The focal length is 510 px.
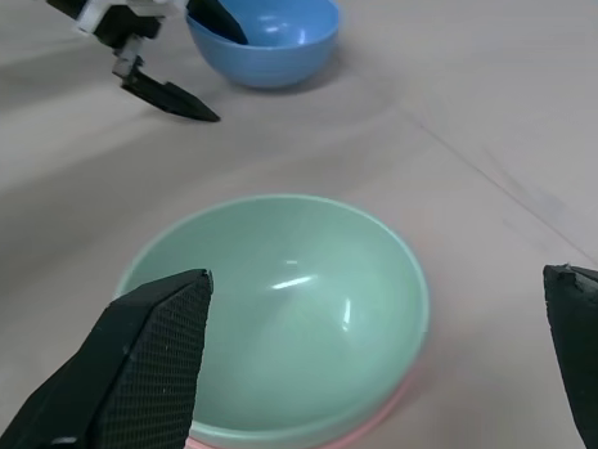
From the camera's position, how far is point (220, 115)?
406 millimetres

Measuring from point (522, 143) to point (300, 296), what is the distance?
0.25m

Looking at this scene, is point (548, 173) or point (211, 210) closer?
point (211, 210)

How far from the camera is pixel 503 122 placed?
42.2 cm

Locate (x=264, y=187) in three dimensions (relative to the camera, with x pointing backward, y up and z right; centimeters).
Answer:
(-35.6, 2.6, -2.4)

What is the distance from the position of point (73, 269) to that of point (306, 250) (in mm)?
139

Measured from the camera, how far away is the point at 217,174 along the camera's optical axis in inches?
14.24

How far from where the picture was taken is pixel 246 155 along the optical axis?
0.38m

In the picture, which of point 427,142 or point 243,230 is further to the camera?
point 427,142

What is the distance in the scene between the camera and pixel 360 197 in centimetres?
34.9

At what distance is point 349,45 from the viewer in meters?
0.49

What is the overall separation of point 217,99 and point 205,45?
0.146ft

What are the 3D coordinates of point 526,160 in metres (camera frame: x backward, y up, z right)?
(-0.387, 0.051, 0.179)

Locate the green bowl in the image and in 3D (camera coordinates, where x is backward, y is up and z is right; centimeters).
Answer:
(280,320), at (-26.5, -5.0, -0.9)

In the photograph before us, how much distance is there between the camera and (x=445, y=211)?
1.119 ft

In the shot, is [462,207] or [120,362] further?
[462,207]

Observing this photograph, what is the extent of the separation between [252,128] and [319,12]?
15.6 cm

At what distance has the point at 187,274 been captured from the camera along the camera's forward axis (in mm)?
100
